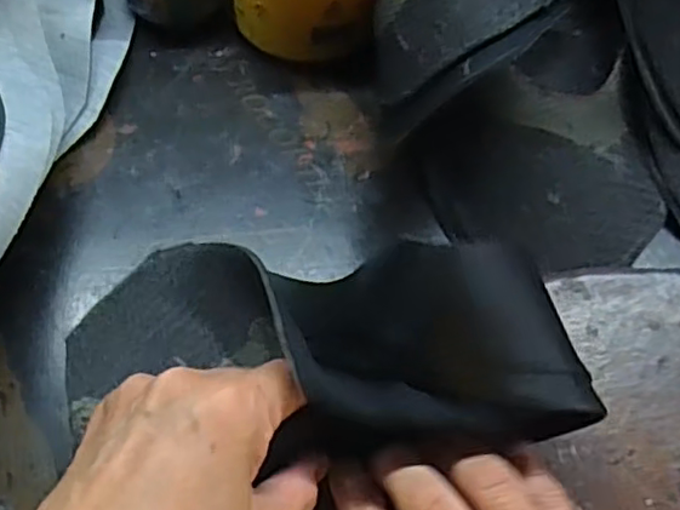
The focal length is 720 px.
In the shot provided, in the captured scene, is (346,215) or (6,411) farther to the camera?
(346,215)

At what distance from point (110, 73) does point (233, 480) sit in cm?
27.1

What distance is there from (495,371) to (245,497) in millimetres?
103

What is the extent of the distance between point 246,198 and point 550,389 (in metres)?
0.189

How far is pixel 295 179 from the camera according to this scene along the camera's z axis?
1.342ft

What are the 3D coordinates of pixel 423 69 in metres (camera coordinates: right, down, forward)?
(0.034, -0.080, 0.321)

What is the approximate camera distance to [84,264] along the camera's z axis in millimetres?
373

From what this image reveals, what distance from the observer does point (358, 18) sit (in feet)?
1.367

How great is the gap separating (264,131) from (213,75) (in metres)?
0.053

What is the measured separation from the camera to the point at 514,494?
28.1 cm

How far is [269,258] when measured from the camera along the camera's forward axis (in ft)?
1.262

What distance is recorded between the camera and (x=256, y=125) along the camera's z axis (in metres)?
0.423

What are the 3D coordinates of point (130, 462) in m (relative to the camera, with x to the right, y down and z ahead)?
(-0.071, 0.069, 0.236)

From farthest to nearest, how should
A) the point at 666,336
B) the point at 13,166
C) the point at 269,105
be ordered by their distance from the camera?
the point at 269,105
the point at 666,336
the point at 13,166

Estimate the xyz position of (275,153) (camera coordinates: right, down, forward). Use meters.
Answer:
(-0.039, -0.059, 0.416)

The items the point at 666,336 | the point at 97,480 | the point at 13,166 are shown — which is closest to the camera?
the point at 97,480

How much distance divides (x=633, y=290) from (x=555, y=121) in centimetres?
9.2

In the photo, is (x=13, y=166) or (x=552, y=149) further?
(x=552, y=149)

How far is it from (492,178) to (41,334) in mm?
249

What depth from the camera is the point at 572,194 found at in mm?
396

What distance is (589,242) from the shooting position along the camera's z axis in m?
0.395

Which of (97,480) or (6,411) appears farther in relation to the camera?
(6,411)

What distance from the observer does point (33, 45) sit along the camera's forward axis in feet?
1.230
